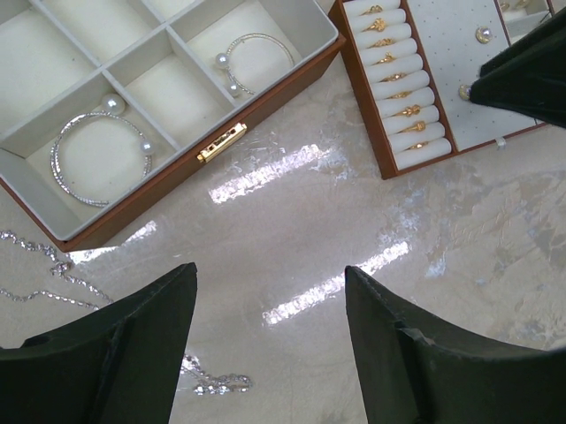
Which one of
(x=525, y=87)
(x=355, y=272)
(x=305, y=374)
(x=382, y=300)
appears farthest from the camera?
(x=305, y=374)

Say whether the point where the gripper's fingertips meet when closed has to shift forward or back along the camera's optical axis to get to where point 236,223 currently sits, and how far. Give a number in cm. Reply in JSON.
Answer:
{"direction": "forward", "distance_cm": 12.8}

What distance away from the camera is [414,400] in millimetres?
69

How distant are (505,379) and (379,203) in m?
0.264

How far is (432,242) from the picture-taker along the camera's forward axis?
311 mm

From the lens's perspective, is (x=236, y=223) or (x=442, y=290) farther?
(x=442, y=290)

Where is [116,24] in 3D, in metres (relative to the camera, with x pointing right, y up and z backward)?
(-0.134, 0.148, -0.264)

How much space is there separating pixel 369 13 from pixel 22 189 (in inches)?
11.18

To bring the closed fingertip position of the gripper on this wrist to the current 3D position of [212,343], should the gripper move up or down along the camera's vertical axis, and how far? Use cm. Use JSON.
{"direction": "down", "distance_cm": 7.6}

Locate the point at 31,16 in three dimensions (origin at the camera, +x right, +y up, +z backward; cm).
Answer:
(-19.0, 14.7, -25.3)

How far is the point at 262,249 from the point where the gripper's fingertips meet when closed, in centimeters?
13.2

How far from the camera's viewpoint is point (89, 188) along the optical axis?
0.834 feet

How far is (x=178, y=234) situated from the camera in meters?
0.267

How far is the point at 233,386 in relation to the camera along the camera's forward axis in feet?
0.884

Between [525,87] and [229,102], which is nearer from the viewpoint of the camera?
[525,87]

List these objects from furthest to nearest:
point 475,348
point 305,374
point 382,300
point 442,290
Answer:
point 442,290 > point 305,374 > point 382,300 > point 475,348

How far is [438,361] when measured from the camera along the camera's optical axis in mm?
58

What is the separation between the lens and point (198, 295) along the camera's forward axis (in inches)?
10.54

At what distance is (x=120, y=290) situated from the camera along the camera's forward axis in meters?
0.256

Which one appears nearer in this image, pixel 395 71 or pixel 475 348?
pixel 475 348

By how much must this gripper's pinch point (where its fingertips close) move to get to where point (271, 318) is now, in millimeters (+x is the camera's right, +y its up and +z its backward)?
(-5, -59, -130)

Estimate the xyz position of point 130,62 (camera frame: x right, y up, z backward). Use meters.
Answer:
(-0.112, 0.108, -0.241)

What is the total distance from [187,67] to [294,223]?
14.9 cm

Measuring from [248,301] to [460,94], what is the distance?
252mm

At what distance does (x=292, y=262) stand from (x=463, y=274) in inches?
6.41

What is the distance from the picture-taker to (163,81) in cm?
26.8

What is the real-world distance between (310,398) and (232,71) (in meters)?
0.275
